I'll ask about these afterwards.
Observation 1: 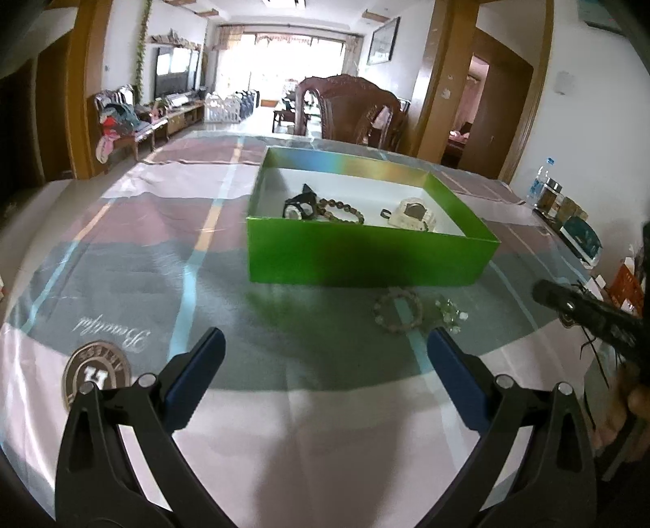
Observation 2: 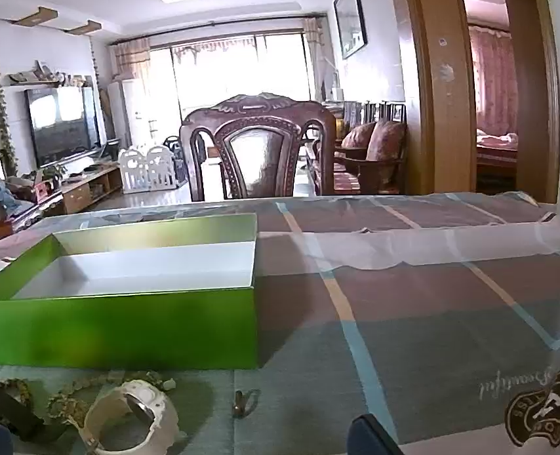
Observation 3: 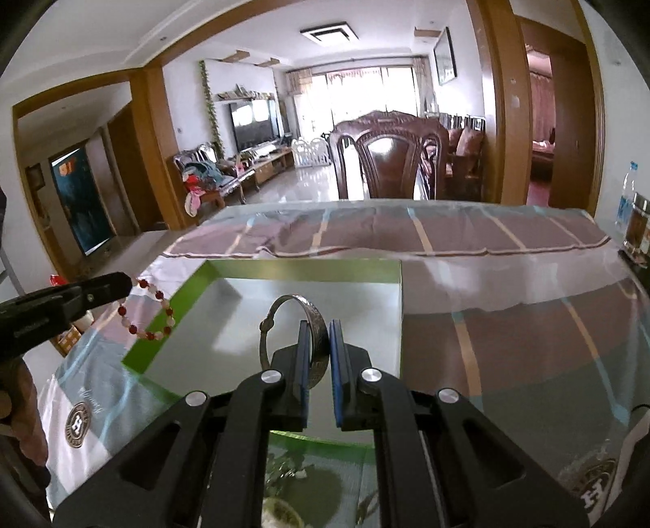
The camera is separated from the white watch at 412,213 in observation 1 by 0.360 m.
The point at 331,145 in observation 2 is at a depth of 1.135 m.
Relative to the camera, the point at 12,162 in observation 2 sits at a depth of 3.457 m.
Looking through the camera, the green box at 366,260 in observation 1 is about 0.230 m away.
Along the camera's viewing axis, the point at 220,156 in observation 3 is 3.495 m out.
